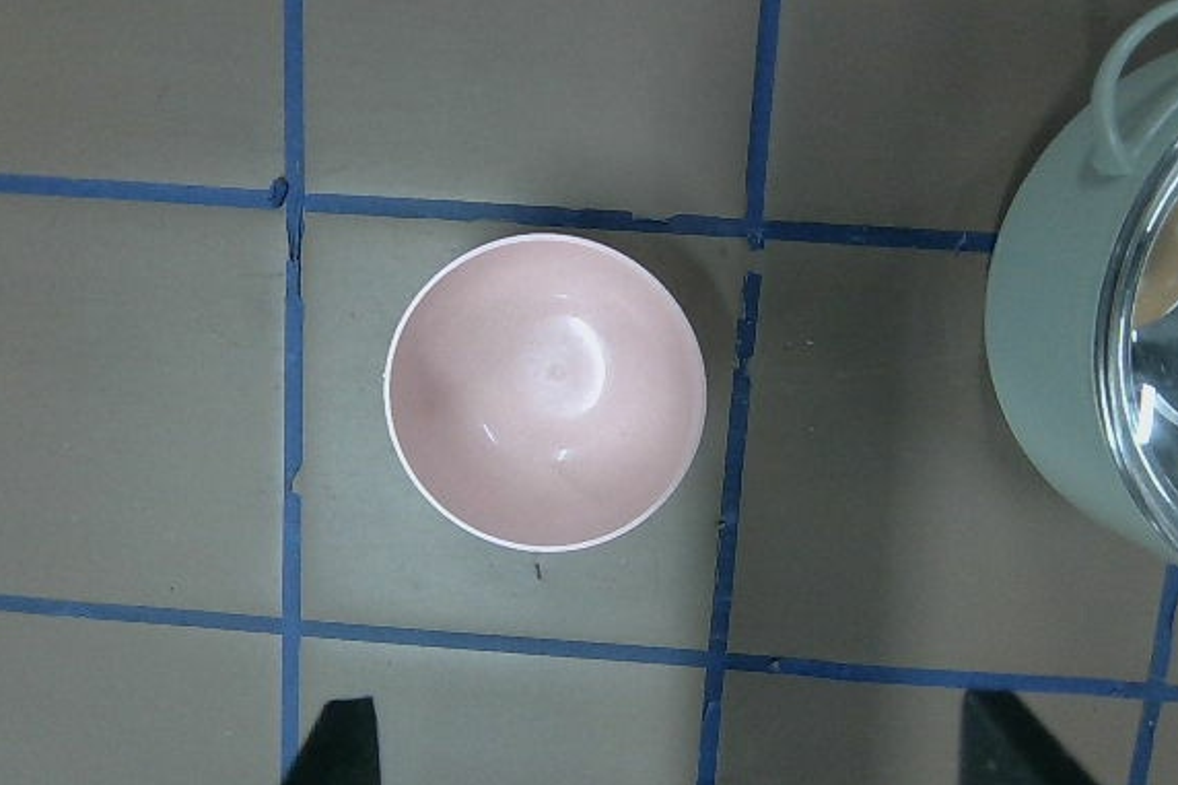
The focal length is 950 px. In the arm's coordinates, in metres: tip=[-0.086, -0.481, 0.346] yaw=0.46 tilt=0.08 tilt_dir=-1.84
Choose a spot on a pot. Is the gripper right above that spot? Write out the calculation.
Pot: pixel (1115, 266)
Where the gripper would land: (648, 383)
Gap right in the picture ≈ 0.177 m
Gap up in the picture ≈ 0.064 m
Picture right, in the arm's axes = (cos(yaw), sin(yaw)) = (cos(0.46), sin(0.46)) = (0.896, 0.444)
Picture up, in the arm's axes = (-sin(yaw), cos(yaw)) = (-0.444, 0.896)
Move = gap right × picture right + gap up × picture up = 0.177 × (0.896, 0.444) + 0.064 × (-0.444, 0.896) = (0.130, 0.136) m
Goal = tip + move = (-0.086, -0.481) + (0.130, 0.136) = (0.044, -0.345) m
Distance to move = √(0.130² + 0.136²) = 0.188 m
Lined up (within 0.02 m)? 0.188 ≥ 0.02, so no
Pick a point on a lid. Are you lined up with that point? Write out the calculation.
Lid: pixel (1170, 312)
Where the gripper would land: (648, 383)
Gap right in the picture ≈ 0.244 m
Gap up in the picture ≈ 0.039 m
Picture right, in the arm's axes = (cos(yaw), sin(yaw)) = (cos(0.46), sin(0.46)) = (0.896, 0.444)
Picture up, in the arm's axes = (-sin(yaw), cos(yaw)) = (-0.444, 0.896)
Move = gap right × picture right + gap up × picture up = 0.244 × (0.896, 0.444) + 0.039 × (-0.444, 0.896) = (0.201, 0.143) m
Goal = tip + move = (-0.086, -0.481) + (0.201, 0.143) = (0.115, -0.338) m
Distance to move = √(0.201² + 0.143²) = 0.247 m
Lined up (within 0.02 m)? 0.247 ≥ 0.02, so no
